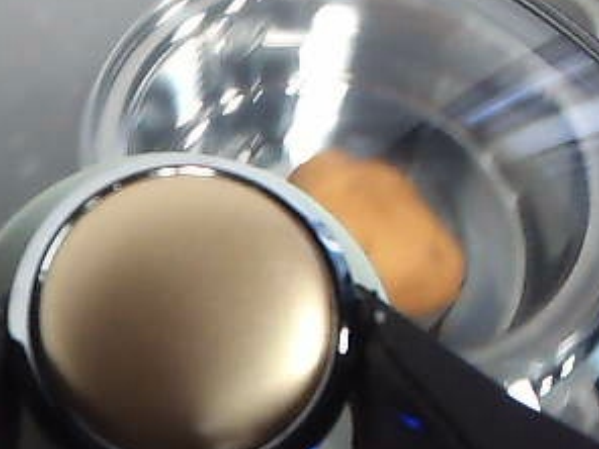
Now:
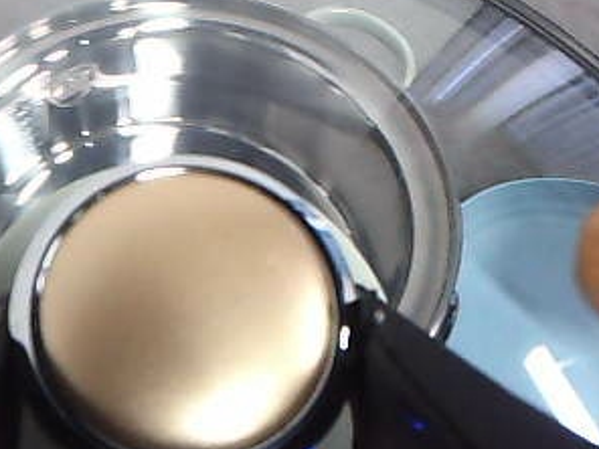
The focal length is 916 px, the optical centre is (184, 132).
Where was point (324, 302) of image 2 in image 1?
moved
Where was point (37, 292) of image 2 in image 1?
moved
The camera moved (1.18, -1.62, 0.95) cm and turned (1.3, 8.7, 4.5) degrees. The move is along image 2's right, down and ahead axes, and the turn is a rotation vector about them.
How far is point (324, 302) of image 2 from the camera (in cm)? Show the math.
In image 1: it moved, so can't triangulate
Depth by eye ≈ 11.3 cm
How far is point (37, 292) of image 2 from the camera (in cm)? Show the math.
In image 1: it moved, so can't triangulate
Depth by eye ≈ 11.2 cm
